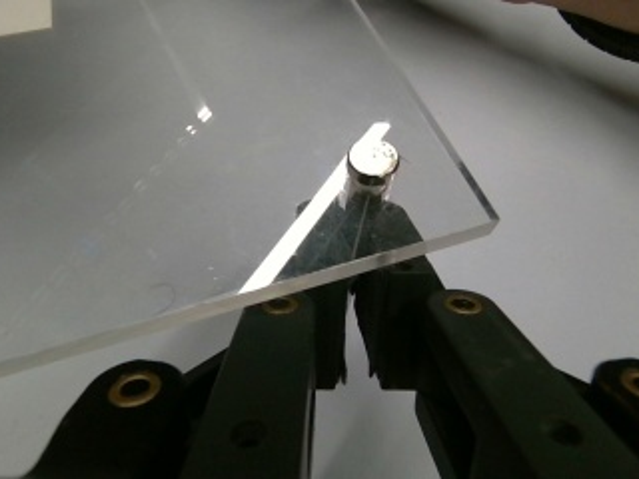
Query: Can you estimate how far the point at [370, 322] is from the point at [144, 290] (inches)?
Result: 2.4
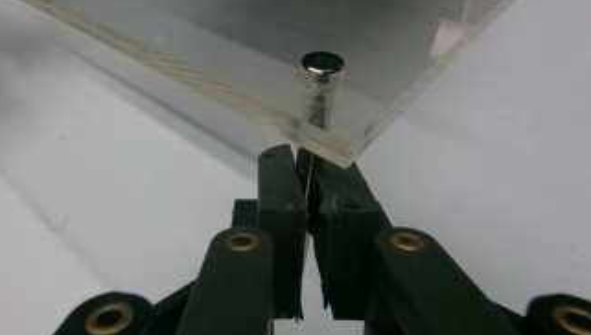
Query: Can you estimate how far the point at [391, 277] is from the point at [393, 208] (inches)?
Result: 4.0
